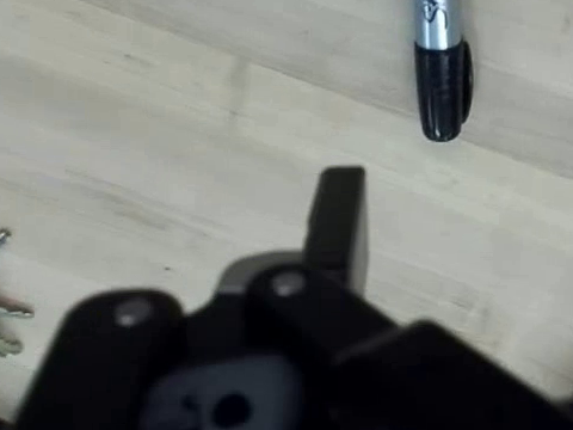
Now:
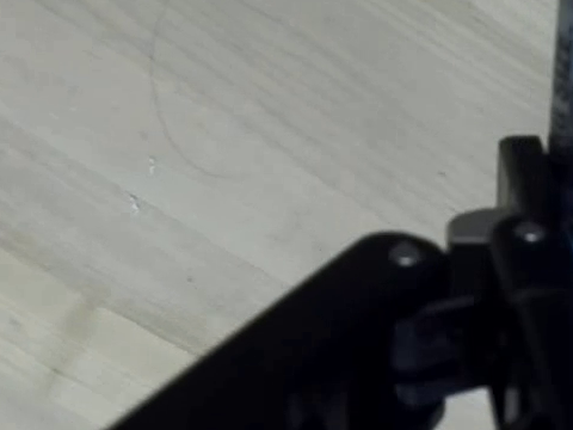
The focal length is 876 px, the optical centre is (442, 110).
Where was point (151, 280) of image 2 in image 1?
[277, 38]
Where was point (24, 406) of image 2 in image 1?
[220, 140]
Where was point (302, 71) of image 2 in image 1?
out of view
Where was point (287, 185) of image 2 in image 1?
out of view
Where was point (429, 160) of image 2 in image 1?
out of view
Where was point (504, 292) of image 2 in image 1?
on the gripper
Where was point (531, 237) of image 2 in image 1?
on the gripper
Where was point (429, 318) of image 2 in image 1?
on the gripper
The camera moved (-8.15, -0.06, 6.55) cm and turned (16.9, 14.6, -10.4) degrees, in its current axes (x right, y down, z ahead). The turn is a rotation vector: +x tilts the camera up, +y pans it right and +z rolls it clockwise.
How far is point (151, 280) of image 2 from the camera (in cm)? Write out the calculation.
Match in image 1: (277, 38)
Lens distortion: small
Without the rotation = (277, 38) rotated by (-16.9, -14.6, 10.4) degrees = (17, 250)
Shift in x = 17 − 151 = -134 px
Pixels from centre = 17 − 442 = -425 px
Depth = (focal length × move right − pixels from centre × move ahead) / shift = (876 × (-8.15) − (-425) × 6.55) / (-134) = (-7139.4 − (-2783.75)) / (-134) = -4355.65 / (-134) = 32.5 cm
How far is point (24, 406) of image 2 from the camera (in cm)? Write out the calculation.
Match in image 1: (220, 140)
Lens distortion: small
Without the rotation = (220, 140) rotated by (-16.9, -14.6, 10.4) degrees = (-88, 356)
Shift in x = -88 − 24 = -112 px
Pixels from centre = -88 − 442 = -530 px
Depth = (focal length × move right − pixels from centre × move ahead) / shift = (876 × (-8.15) − (-530) × 6.55) / (-112) = (-7139.4 − (-3471.5)) / (-112) = -3667.9 / (-112) = 32.7 cm
